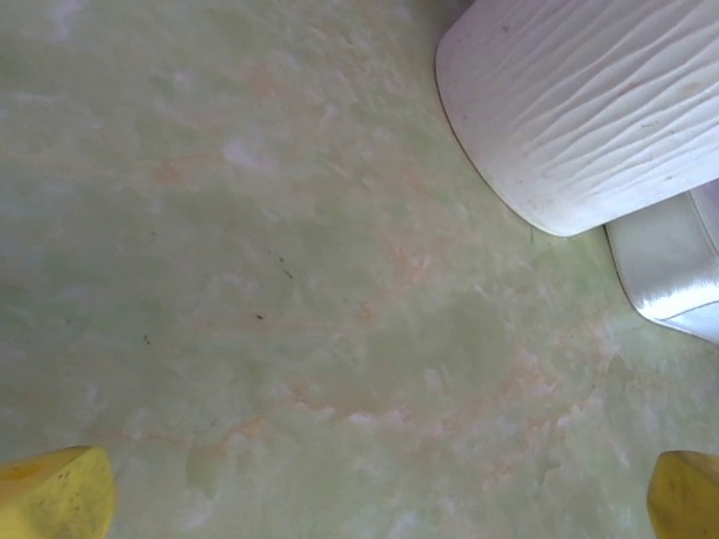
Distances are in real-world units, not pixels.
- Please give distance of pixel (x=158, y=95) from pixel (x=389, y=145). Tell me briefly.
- Pixel (x=158, y=95) and pixel (x=389, y=145) are 156 mm apart.
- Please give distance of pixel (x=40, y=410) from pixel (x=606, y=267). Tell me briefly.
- Pixel (x=40, y=410) and pixel (x=606, y=267) are 477 mm apart.
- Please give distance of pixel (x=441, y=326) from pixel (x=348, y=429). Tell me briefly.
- Pixel (x=441, y=326) and pixel (x=348, y=429) are 99 mm apart.
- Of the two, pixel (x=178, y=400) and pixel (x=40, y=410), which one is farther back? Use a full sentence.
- Measured from the camera, the farther of pixel (x=178, y=400) and pixel (x=40, y=410) is pixel (x=178, y=400).
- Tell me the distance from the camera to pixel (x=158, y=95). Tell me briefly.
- From the lens, pixel (x=158, y=95) is about 266 mm away.
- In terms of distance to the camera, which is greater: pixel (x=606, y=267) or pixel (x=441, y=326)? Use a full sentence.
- Ranking pixel (x=606, y=267) and pixel (x=441, y=326) by depth, the farther comes out as pixel (x=606, y=267).
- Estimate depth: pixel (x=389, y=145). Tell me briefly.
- The camera sees pixel (x=389, y=145) at a depth of 367 mm.
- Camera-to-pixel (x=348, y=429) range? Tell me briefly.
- The camera is separated from pixel (x=348, y=429) by 258 mm.
